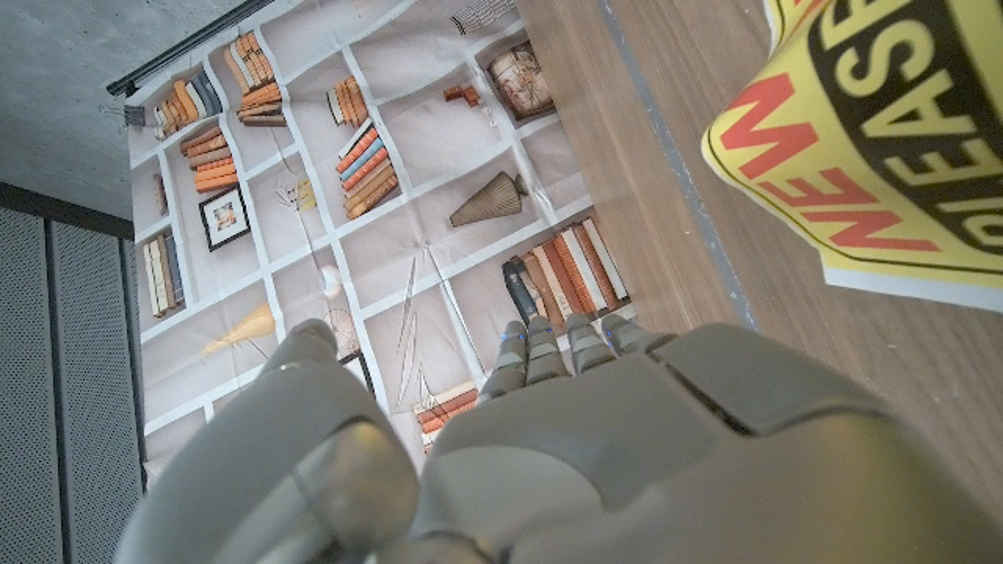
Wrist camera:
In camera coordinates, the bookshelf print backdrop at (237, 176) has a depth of 27.0 inches.
